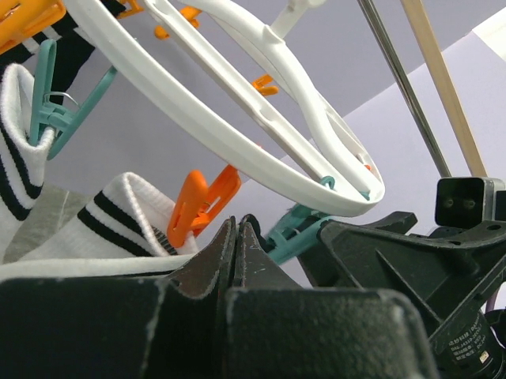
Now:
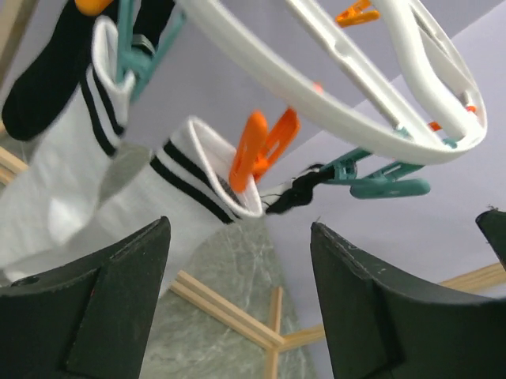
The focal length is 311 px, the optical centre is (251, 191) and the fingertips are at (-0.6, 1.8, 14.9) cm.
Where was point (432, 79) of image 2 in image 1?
[336, 142]
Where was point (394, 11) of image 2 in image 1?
[300, 86]
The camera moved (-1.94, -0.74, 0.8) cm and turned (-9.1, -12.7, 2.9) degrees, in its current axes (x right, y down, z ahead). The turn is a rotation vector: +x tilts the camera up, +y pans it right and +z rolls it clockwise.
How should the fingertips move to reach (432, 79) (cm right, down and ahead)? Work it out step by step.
Match in image 1: (336, 142)
Lens distortion: too large to triangulate
Depth by eye ≈ 24.1 cm
Right of the camera ≈ 14.2 cm
Down from the camera ≈ -8.8 cm
Offset = (right, down, depth) - fingertips = (14.2, -8.8, 24.1) - (-0.6, 1.8, 14.9) = (14.8, -10.6, 9.2) cm
Is that point where the fingertips would close? no
